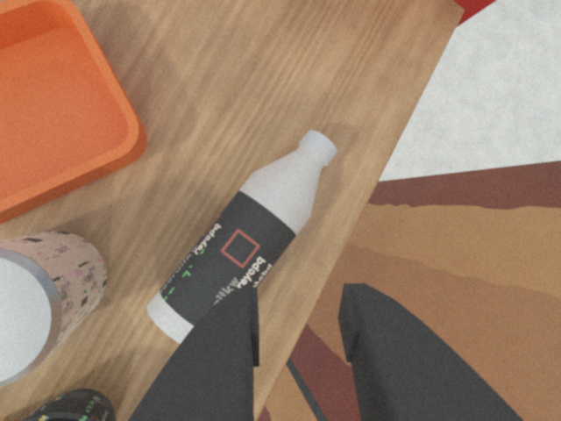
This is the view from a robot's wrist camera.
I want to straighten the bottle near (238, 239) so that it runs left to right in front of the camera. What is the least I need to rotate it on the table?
Approx. 52 deg
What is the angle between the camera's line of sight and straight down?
Approx. 13 deg
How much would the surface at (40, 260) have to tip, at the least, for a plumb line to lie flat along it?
Approx. 0 deg
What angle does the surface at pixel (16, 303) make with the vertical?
Approx. 90 deg
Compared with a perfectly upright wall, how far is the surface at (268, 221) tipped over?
Approx. 89 deg
